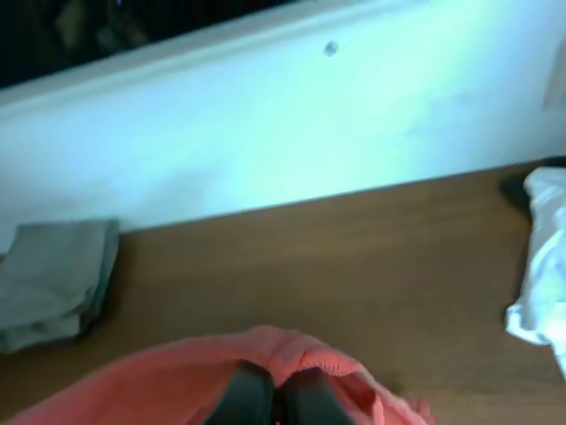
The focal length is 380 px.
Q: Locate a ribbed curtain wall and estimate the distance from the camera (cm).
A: No ribbed curtain wall in view
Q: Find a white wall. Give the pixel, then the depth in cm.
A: column 291, row 130, 71 cm
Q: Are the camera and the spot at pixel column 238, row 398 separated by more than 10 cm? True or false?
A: False
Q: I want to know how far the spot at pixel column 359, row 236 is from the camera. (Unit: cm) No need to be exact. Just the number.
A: 77
